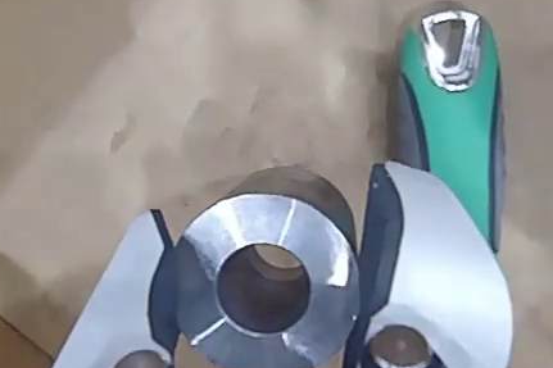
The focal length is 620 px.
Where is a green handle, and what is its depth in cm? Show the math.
Pixel: (447, 130)
Opposite edges: (397, 134), (502, 134)
Size in pixels = 502 - 397 = 105 px
True size ~ 2.8 cm
Distance = focal length * true size / size in pixels = 620 * 2.8 / 105 = 16.5 cm
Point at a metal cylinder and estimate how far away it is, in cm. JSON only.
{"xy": [241, 317], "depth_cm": 12.2}
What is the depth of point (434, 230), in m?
0.105
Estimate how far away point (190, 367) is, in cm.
21.7
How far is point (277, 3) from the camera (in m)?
0.189
